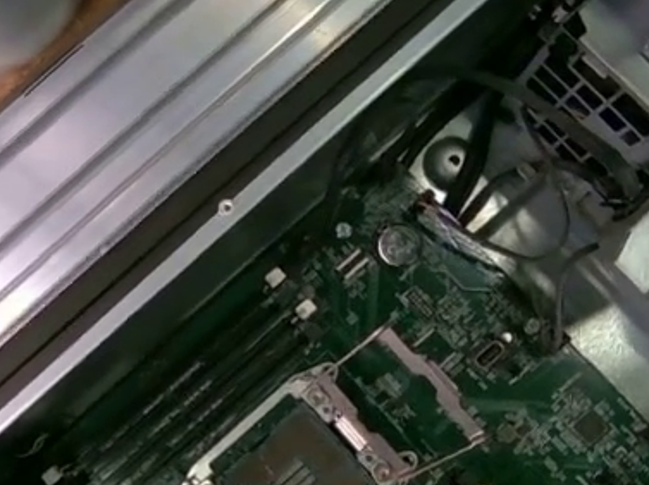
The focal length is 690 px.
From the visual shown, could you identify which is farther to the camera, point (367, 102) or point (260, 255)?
point (260, 255)

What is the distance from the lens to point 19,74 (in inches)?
14.22

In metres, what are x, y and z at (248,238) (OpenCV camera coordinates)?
(-0.032, -0.002, 0.290)

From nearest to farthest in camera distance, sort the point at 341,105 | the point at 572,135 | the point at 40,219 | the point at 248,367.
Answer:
1. the point at 341,105
2. the point at 572,135
3. the point at 248,367
4. the point at 40,219

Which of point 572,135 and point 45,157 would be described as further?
point 45,157

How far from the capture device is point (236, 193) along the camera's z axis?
0.627 feet

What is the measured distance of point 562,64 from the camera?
29.8cm

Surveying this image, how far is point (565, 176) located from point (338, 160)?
0.509ft

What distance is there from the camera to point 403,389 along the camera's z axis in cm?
33.1

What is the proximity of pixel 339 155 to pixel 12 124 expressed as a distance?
215 millimetres

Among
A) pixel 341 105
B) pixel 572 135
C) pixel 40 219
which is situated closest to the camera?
pixel 341 105

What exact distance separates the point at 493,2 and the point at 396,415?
194 millimetres

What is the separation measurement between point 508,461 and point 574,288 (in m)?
0.092

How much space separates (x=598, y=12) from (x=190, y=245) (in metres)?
0.187

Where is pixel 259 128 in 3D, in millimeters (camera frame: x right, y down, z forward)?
(-19, -32, 193)

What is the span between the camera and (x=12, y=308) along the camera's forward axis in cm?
35.4

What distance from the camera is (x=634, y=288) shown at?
26.1 centimetres

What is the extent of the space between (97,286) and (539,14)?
8.99 inches

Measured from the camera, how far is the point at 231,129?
37.1 centimetres

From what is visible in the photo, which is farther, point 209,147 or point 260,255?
point 209,147

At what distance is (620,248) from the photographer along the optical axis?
26.1 cm

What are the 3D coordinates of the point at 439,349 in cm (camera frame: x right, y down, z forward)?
(5.4, 5.1, 33.4)

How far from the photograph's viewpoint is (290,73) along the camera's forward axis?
0.377 metres
